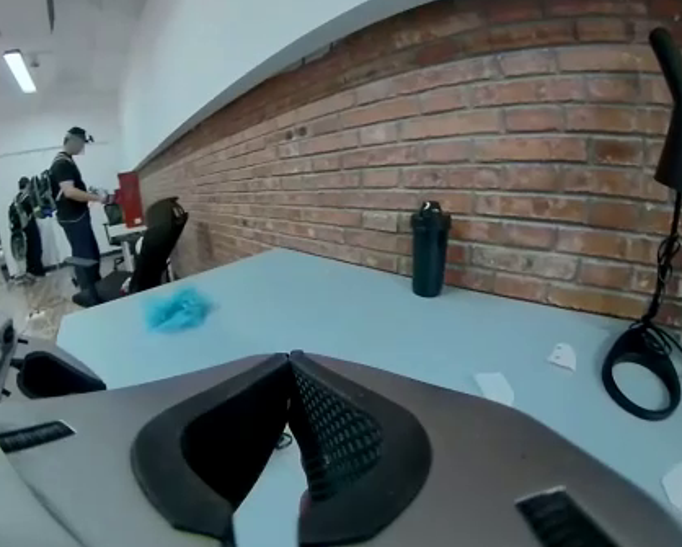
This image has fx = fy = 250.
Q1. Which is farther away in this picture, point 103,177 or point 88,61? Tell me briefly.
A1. When point 103,177 and point 88,61 are compared by camera distance, the farther is point 103,177.

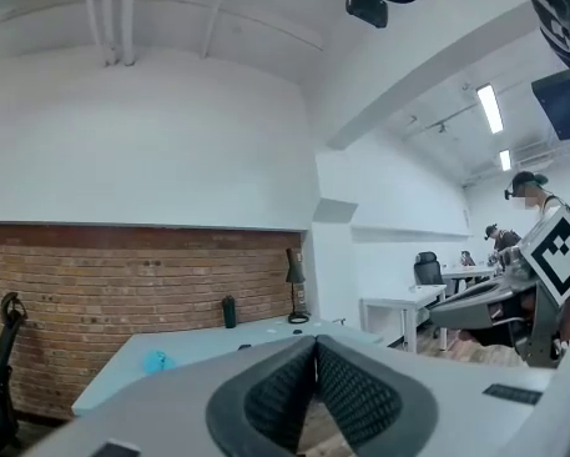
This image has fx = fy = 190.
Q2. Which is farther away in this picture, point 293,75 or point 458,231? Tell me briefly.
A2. When point 293,75 and point 458,231 are compared by camera distance, the farther is point 458,231.

